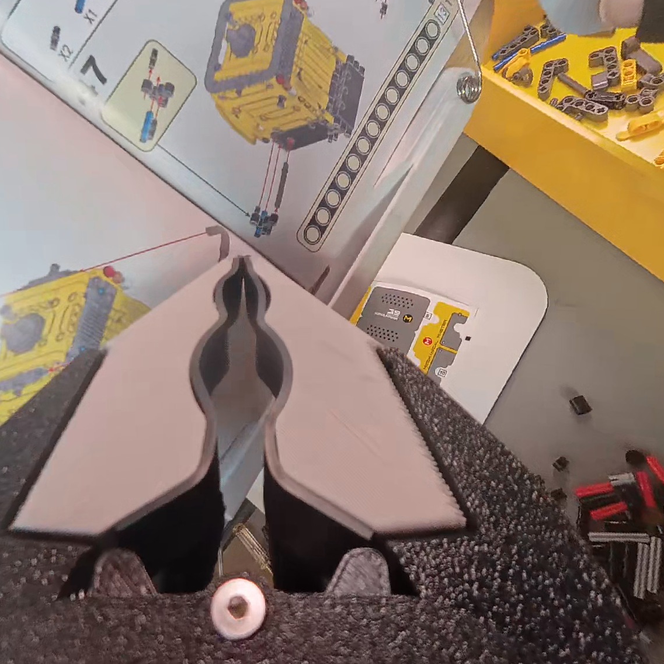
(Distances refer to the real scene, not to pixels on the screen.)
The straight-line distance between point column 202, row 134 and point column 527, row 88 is 13 inches.
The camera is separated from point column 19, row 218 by 5 inches.
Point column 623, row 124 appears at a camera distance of 13 inches.
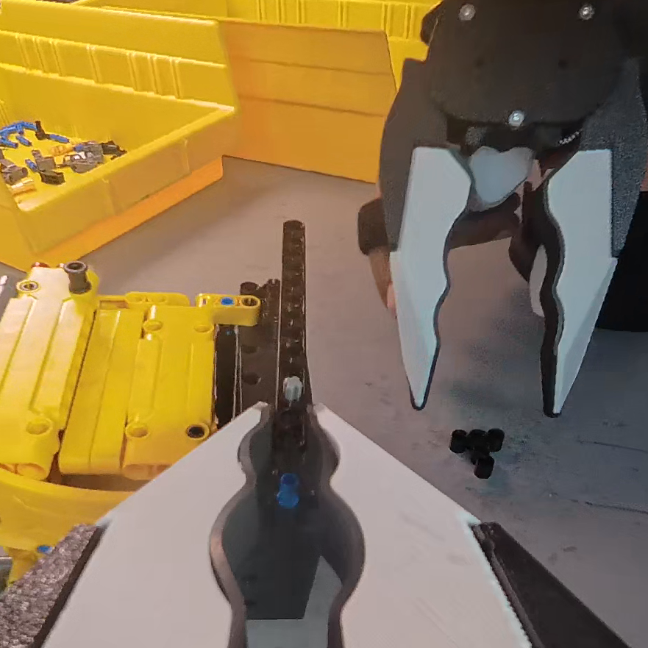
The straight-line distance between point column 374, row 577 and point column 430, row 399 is 9 inches.
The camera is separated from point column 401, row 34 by 25 inches.
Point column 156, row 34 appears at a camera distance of 20 inches.
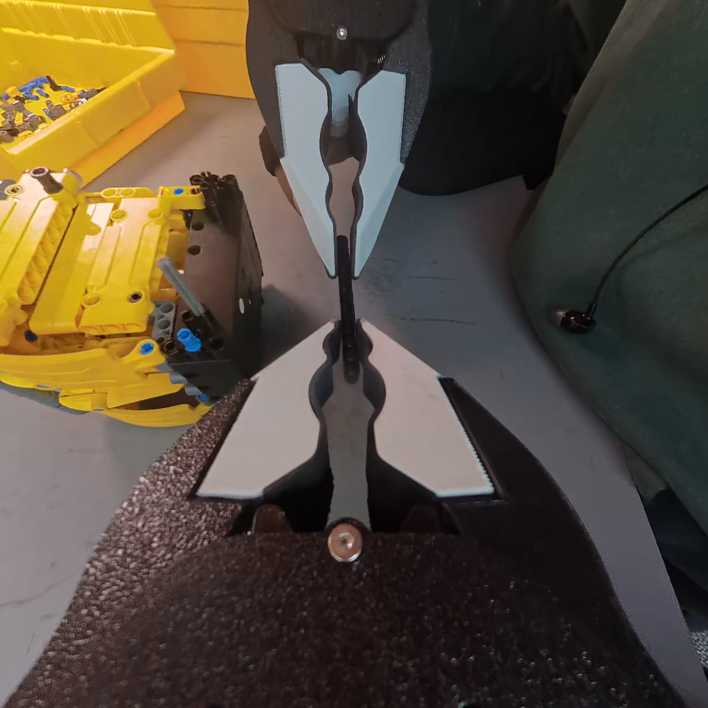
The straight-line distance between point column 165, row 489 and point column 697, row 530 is 9 inches.
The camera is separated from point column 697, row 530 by 6 inches.
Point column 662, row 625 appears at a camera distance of 5 inches.
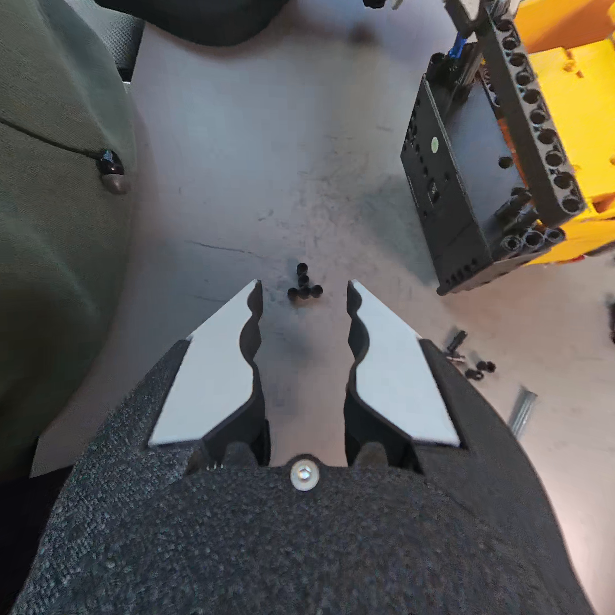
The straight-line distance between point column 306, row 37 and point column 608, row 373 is 13 inches.
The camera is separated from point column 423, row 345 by 4 inches.
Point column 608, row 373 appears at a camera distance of 7 inches.
